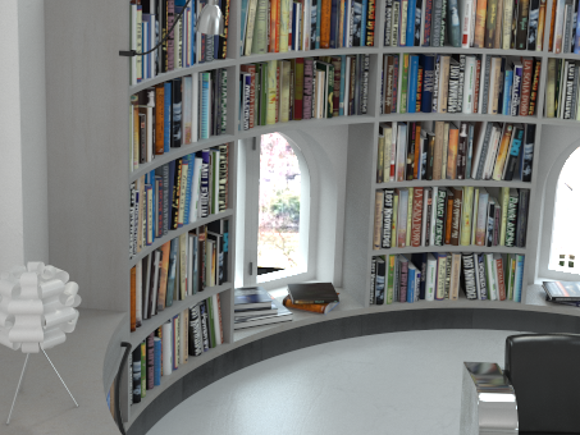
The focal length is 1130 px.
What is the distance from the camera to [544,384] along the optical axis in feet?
15.4

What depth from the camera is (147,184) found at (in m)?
5.13

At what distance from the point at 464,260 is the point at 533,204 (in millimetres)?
522

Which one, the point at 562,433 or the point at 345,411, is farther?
the point at 345,411

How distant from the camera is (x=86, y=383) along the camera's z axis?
4339 mm

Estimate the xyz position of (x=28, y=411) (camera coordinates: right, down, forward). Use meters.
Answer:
(-0.91, 0.67, 4.13)

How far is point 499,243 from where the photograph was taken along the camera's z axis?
6.53 m

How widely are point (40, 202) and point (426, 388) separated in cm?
225

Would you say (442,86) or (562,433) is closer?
(562,433)

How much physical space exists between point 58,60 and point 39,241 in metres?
0.76

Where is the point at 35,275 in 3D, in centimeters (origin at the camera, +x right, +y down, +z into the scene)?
(-85, 19, 394)

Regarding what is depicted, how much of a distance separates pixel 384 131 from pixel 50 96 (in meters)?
2.08

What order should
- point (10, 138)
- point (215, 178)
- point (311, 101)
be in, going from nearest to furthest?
point (10, 138), point (215, 178), point (311, 101)

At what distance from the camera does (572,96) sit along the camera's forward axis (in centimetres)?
623

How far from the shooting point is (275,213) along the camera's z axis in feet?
89.2

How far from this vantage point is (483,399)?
4.35 meters

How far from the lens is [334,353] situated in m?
6.28

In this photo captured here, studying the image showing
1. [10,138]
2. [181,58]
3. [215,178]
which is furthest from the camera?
[215,178]

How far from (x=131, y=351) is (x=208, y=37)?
4.88 ft

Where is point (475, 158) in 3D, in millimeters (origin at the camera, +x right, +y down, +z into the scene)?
(1056, -338, 6393)

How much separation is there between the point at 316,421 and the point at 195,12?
6.67 ft

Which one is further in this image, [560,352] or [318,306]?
[318,306]

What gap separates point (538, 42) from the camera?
242 inches
